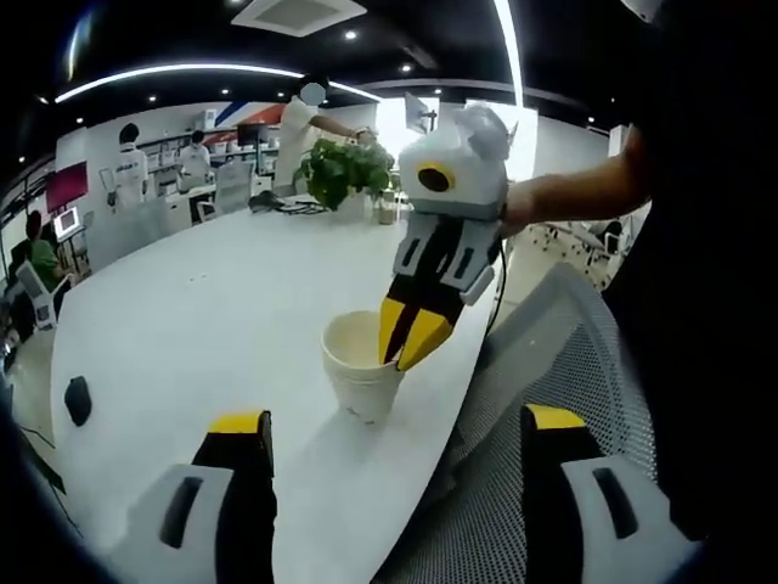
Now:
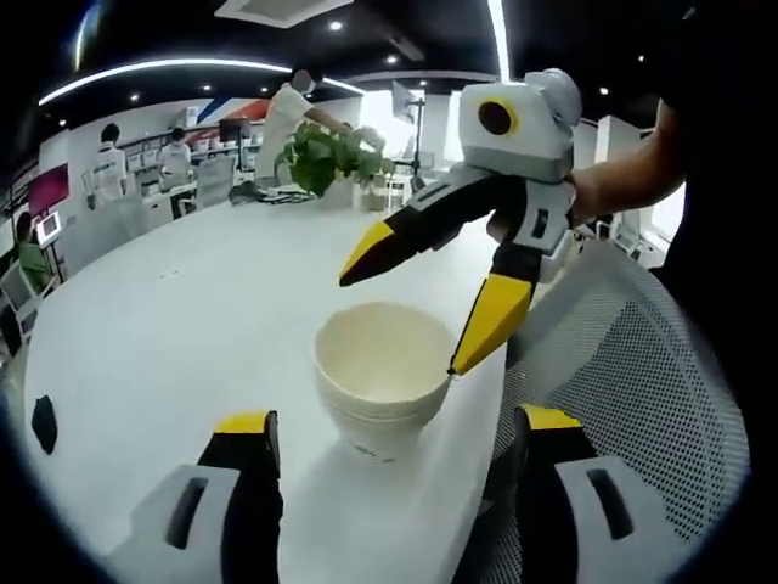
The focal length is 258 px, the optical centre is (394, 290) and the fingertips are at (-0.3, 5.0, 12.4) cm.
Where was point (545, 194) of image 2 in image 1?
[476, 233]
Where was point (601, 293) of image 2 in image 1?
[560, 309]
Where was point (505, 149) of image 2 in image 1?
[447, 199]
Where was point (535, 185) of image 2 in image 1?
[471, 225]
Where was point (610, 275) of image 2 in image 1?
[568, 294]
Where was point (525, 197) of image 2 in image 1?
[459, 238]
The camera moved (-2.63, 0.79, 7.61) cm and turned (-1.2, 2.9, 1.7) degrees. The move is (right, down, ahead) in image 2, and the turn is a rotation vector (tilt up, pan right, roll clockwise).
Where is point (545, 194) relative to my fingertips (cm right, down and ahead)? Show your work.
Same point in image 1: (476, 233)
Lens distortion: too large to triangulate
Estimated depth ≈ 13.1 cm
Right of the camera ≈ 9.3 cm
Down from the camera ≈ -6.0 cm
From the fingertips = (right, down, depth) - fingertips = (9.3, -6.0, 13.1) - (-0.3, 5.0, 12.4) = (9.6, -11.0, 0.7) cm
Would the fingertips close on that exact spot? no
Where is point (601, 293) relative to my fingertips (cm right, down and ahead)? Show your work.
Same point in image 1: (560, 309)
Lens distortion: too large to triangulate
Estimated depth ≈ 21.3 cm
Right of the camera ≈ 22.5 cm
Down from the camera ≈ 0.3 cm
From the fingertips = (right, down, depth) - fingertips = (22.5, 0.3, 21.3) - (-0.3, 5.0, 12.4) = (22.8, -4.7, 8.9) cm
Would the fingertips close on that exact spot? no
